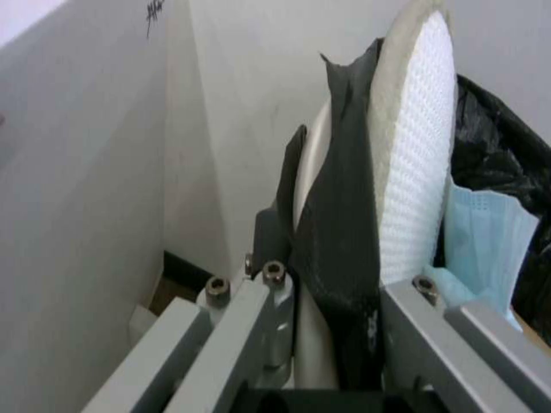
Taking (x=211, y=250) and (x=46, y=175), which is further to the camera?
(x=211, y=250)

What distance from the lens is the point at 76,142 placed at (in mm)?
157

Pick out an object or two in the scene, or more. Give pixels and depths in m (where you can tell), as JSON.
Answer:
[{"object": "black bag", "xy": [338, 241]}, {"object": "slipper", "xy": [413, 172], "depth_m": 0.118}]

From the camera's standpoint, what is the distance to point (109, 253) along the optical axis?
0.247 meters

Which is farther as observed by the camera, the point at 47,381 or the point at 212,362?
the point at 47,381

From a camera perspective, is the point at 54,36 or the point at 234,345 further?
the point at 54,36

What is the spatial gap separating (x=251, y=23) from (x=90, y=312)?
0.232m

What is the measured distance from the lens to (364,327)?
8.9 centimetres

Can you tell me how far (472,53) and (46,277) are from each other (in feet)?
0.995

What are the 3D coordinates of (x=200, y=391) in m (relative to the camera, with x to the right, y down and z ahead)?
(-0.016, 0.030, 0.060)

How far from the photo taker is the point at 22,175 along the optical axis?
0.125 m

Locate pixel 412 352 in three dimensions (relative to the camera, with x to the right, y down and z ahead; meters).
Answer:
(0.037, 0.030, 0.075)

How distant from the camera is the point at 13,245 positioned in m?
0.132

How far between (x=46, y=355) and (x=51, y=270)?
0.197 ft

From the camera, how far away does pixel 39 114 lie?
12.5 cm

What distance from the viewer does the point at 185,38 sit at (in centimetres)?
24.6

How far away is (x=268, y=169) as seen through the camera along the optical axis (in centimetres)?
31.4

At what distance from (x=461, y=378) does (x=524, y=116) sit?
0.230 metres
